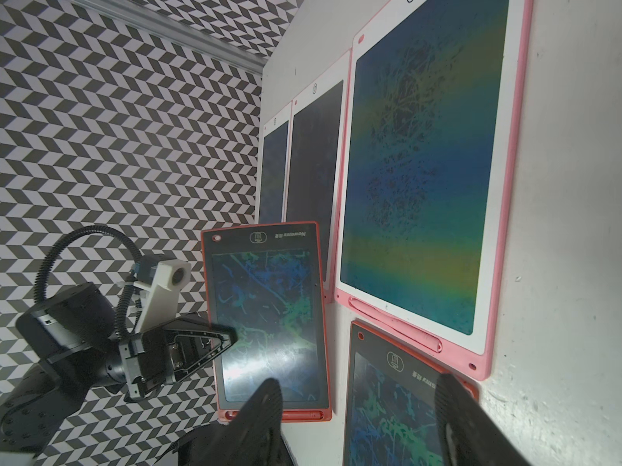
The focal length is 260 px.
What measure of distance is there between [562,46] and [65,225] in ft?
2.544

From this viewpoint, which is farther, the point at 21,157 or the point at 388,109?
the point at 21,157

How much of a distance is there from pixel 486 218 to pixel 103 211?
0.709 meters

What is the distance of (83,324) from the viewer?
0.315 m

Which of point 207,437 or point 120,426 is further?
point 120,426

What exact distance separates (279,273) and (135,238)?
18.94 inches

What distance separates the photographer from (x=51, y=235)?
0.568 meters

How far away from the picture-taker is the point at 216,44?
0.642 meters

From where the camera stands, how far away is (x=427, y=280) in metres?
0.189

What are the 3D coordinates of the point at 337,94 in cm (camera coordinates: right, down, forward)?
(3.4, -15.7, 31.8)

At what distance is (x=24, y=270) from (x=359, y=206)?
2.229 ft

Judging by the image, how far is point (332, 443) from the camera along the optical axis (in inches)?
11.64

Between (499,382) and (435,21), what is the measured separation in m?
0.241

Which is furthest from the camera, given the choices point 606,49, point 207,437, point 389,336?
point 389,336

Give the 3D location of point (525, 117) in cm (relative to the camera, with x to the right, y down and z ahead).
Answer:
(12.2, -6.1, 14.0)

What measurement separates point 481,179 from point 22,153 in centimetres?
74.9

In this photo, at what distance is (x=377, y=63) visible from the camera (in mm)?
256

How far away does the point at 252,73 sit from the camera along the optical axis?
0.699 m

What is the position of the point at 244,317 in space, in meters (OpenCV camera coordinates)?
(-0.080, 0.098, 0.326)

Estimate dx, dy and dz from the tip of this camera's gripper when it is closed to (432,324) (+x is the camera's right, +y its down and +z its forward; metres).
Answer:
(0.081, 0.009, 0.088)

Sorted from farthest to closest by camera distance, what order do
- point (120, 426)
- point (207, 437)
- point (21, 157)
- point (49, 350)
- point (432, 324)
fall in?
point (120, 426), point (21, 157), point (49, 350), point (432, 324), point (207, 437)

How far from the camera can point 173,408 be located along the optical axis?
72.3cm

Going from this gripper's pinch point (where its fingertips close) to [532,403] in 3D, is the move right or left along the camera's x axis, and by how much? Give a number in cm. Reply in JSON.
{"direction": "right", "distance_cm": 10.9}

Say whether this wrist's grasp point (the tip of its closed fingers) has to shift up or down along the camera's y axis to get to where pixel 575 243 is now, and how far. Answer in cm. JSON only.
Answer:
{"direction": "up", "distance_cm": 4.8}

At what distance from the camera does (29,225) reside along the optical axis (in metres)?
0.552

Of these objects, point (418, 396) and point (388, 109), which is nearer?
point (418, 396)

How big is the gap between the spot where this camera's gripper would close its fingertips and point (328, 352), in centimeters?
23.2
